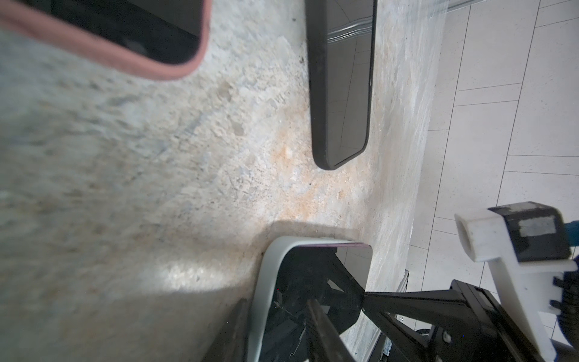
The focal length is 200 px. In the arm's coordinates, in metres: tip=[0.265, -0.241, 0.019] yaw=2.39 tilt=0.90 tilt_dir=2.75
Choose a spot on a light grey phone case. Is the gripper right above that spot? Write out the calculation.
Light grey phone case: pixel (260, 282)
Going straight down, the gripper lands at: (273, 307)
Error right in the picture ≈ 0.000 m
Error up in the picture ≈ 0.009 m
Picture right, in the arm's axes = (cos(yaw), sin(yaw)) = (cos(2.39), sin(2.39)) = (-0.731, 0.683)
Picture up, in the arm's axes = (-sin(yaw), cos(yaw)) = (-0.683, -0.731)
Move = error right × picture right + error up × picture up = 0.000 × (-0.731, 0.683) + 0.009 × (-0.683, -0.731) = (-0.006, -0.007) m
New position = tip + move = (0.265, -0.241) + (-0.006, -0.007) = (0.259, -0.248) m
Length of the move = √((-0.006)² + (-0.007)²) = 0.009 m
Lined up (within 0.02 m)? 0.009 < 0.02, so yes
